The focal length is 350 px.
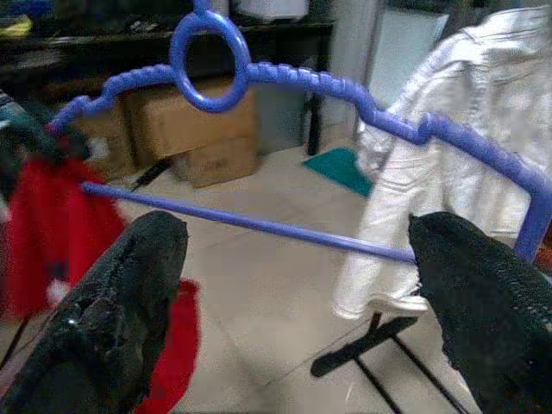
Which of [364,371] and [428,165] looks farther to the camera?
[364,371]

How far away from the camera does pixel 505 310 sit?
6.3 centimetres

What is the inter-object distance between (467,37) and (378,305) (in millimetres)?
455

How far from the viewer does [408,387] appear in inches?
34.40

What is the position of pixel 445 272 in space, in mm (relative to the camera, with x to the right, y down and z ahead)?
(40, 16, 82)

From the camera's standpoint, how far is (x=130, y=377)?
6.6 centimetres

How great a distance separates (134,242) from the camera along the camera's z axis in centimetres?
7.6

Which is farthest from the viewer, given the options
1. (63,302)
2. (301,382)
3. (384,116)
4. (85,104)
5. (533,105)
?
(301,382)

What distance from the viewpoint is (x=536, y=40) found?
1.476 ft

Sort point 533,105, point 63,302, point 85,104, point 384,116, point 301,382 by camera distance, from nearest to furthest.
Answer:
1. point 63,302
2. point 384,116
3. point 85,104
4. point 533,105
5. point 301,382

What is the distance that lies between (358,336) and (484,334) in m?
1.012

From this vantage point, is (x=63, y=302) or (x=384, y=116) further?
(x=384, y=116)

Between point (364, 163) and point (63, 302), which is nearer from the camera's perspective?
point (63, 302)

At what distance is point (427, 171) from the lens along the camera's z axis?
515mm

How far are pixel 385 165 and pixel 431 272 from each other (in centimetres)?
47.5

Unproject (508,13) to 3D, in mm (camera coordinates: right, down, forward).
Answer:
(314, -257, 468)

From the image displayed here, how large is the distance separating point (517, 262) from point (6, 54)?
132.6 centimetres

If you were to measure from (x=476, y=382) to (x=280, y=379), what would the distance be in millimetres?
930

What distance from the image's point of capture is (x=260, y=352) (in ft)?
3.139

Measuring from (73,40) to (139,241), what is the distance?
1.270 meters

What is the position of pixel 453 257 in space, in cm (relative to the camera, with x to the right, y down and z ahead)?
(4.1, 1.3, 8.1)

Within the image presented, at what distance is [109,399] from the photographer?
0.062 m

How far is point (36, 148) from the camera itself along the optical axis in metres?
0.324
